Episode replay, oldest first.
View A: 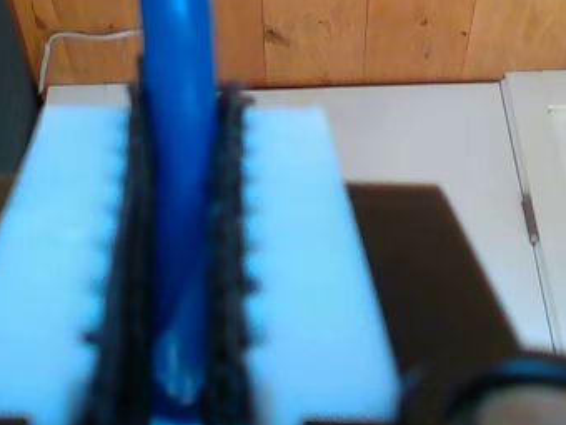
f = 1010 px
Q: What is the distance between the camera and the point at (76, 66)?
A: Approximately 206 centimetres.
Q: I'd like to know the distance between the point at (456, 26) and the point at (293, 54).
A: Close to 33 centimetres.
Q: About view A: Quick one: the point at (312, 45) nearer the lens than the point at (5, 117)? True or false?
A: False
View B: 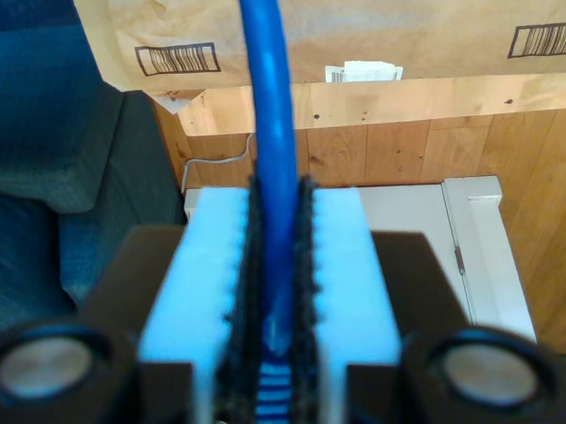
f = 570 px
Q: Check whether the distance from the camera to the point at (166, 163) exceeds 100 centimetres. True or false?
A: True
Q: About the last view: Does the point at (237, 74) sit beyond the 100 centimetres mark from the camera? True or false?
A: False
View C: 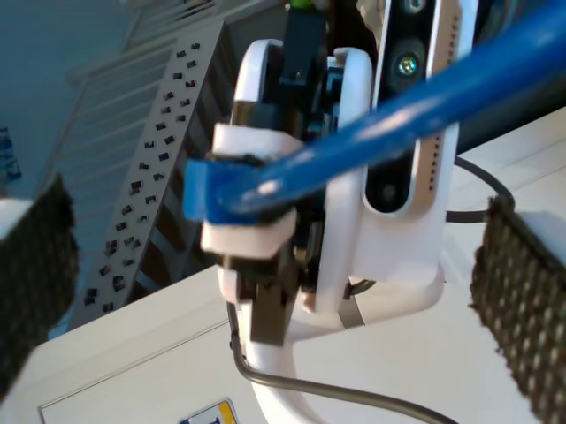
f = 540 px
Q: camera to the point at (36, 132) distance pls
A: Approximately 320 centimetres.
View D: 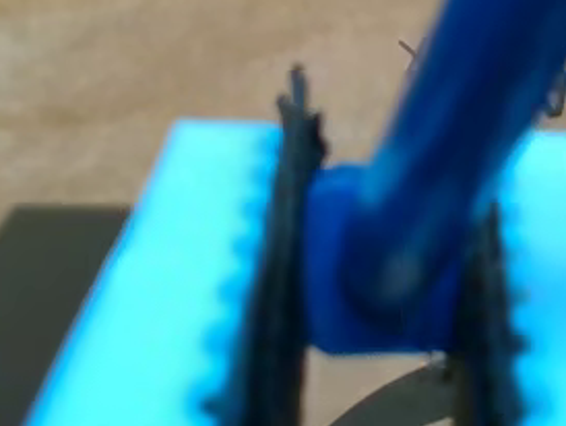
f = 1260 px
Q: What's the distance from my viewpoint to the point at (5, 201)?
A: 26 centimetres or so.
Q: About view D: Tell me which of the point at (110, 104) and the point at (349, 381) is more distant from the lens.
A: The point at (349, 381), by depth.
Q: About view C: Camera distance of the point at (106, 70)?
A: Close to 319 centimetres.
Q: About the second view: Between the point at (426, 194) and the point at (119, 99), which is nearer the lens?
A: It looks like the point at (119, 99) is nearer.
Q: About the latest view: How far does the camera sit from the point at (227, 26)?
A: Around 24 centimetres.
